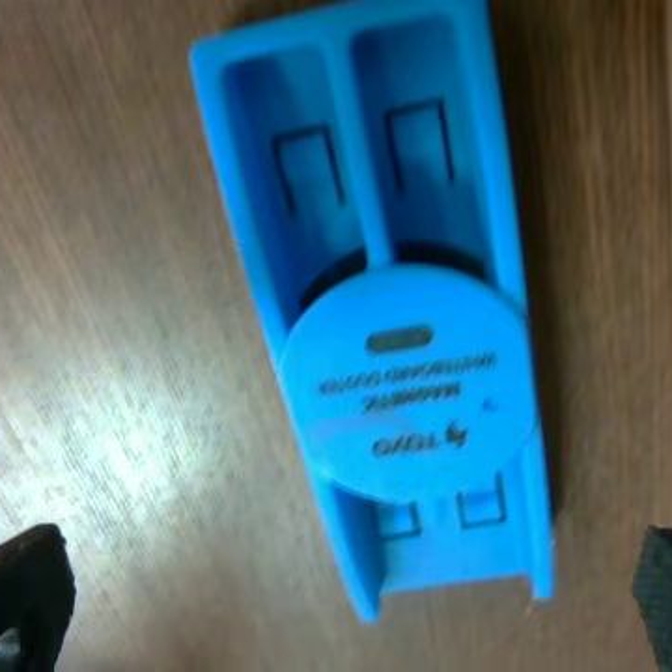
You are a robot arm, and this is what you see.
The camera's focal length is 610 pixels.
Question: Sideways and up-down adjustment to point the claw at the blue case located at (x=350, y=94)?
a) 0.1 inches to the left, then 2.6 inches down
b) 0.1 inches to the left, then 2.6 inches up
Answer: b

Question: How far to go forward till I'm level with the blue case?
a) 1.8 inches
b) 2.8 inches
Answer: a

